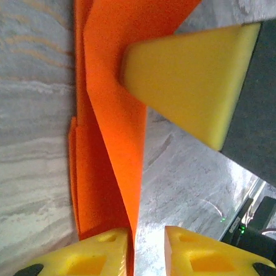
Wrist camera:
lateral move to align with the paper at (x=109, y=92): 13 millimetres left
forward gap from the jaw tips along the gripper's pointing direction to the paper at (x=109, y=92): 15 millimetres
